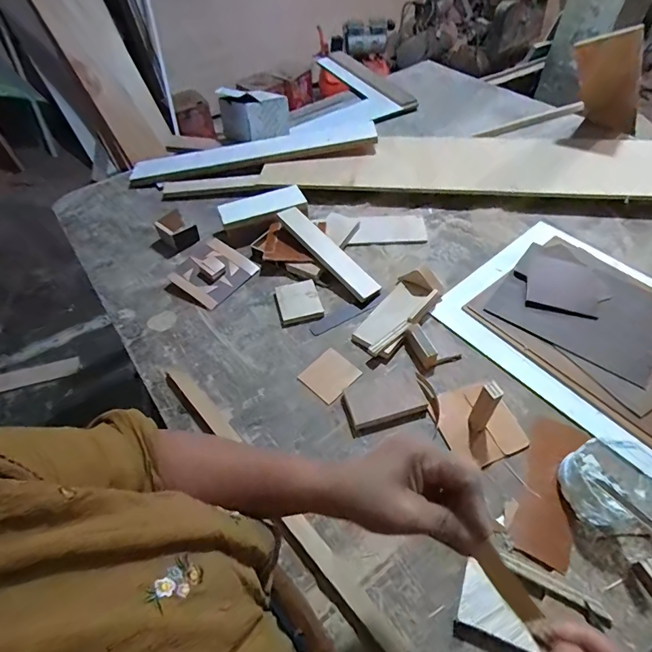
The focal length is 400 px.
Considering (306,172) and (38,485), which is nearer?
(38,485)

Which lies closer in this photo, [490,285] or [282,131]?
[490,285]

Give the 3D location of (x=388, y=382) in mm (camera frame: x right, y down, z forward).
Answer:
(91, 82, 583)

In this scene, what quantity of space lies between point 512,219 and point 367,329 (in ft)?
1.299

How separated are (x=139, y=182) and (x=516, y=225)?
32.94 inches

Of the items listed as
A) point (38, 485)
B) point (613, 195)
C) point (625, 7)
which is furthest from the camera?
point (625, 7)

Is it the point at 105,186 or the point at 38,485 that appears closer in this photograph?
the point at 38,485

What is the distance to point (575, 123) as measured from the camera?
100.4 centimetres

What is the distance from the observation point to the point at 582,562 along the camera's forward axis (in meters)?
0.442

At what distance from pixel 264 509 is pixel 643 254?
779 millimetres

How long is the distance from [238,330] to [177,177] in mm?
467

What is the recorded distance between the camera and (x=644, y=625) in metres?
0.403

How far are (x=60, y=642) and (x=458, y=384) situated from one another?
51.3 cm

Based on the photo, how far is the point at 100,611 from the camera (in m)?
0.183

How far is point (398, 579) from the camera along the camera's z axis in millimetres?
440

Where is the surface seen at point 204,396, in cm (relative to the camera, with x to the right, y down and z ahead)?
(-17.8, 10.3, 58.7)

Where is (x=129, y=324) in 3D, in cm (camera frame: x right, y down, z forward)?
(-33.1, -0.2, 67.5)

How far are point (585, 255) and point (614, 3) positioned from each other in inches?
42.89

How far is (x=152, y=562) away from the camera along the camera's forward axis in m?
0.227

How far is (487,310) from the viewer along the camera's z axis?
0.646m

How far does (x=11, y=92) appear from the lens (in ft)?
6.940

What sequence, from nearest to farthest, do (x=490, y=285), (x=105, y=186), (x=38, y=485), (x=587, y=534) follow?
(x=38, y=485) → (x=587, y=534) → (x=490, y=285) → (x=105, y=186)

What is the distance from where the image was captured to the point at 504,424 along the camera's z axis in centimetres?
53.3
